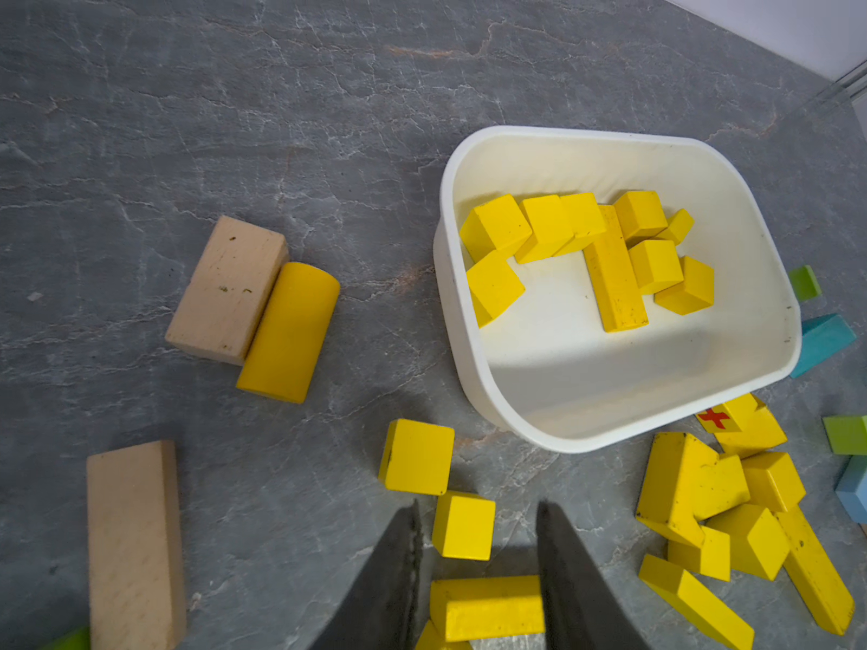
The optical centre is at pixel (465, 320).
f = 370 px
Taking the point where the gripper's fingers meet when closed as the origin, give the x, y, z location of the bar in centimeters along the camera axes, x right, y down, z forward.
(0.7, 7.4, 7.3)

